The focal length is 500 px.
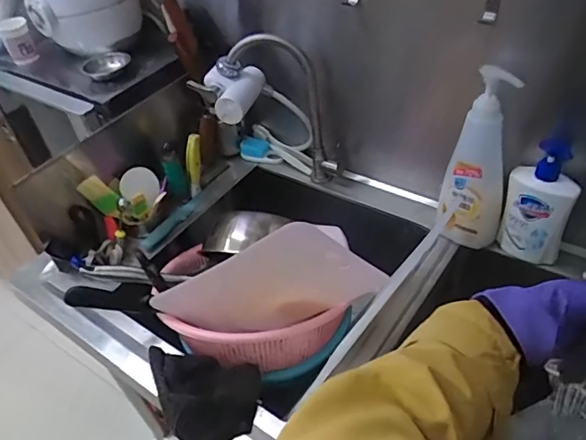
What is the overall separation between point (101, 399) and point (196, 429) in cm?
153.1

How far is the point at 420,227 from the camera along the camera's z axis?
886 mm

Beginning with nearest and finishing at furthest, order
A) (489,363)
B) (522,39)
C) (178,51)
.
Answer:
(489,363), (522,39), (178,51)

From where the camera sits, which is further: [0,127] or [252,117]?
[0,127]

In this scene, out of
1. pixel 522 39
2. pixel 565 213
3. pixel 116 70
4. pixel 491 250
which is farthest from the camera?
pixel 116 70

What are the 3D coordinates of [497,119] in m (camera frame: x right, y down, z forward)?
(0.284, -0.139, 0.688)

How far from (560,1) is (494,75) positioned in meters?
0.11

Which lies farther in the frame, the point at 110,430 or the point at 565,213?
the point at 110,430

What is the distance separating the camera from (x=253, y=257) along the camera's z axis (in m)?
0.62

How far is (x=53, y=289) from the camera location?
85.1 cm

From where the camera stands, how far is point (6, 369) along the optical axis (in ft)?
6.12

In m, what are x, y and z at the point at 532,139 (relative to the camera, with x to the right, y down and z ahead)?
(0.342, -0.115, 0.710)

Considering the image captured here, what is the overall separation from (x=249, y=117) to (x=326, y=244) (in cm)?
54.4

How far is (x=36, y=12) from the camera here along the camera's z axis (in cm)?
103.1

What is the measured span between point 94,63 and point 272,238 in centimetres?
71.0

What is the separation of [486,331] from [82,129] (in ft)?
2.76

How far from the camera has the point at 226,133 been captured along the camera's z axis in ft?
3.59

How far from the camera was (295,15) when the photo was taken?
2.796ft

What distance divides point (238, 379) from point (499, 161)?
48.2 cm

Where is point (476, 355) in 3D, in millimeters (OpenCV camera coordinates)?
(137, 102, 371)

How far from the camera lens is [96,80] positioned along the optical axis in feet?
3.39

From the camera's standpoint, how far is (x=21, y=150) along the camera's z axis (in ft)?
4.14

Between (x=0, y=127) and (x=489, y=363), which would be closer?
(x=489, y=363)
